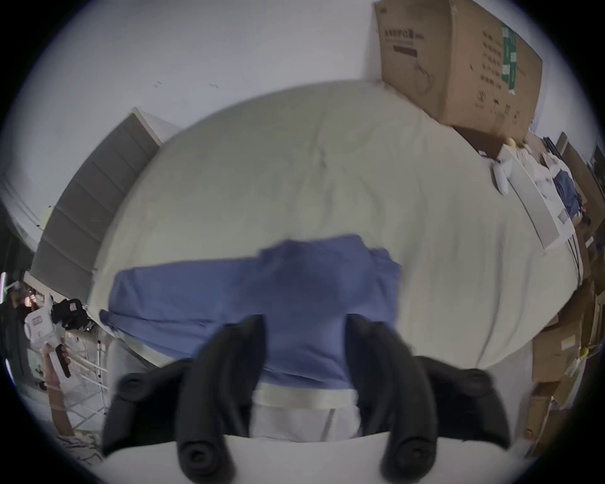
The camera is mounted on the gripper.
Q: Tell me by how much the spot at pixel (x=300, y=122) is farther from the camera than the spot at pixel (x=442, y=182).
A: ~18.9 centimeters
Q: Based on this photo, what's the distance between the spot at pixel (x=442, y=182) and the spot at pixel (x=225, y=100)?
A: ~112.4 centimeters
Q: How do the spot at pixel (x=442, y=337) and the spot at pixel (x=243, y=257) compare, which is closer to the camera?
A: the spot at pixel (x=442, y=337)
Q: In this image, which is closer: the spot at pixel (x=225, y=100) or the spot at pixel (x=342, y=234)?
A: the spot at pixel (x=342, y=234)
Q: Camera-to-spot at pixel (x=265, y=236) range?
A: ~28.9 centimeters
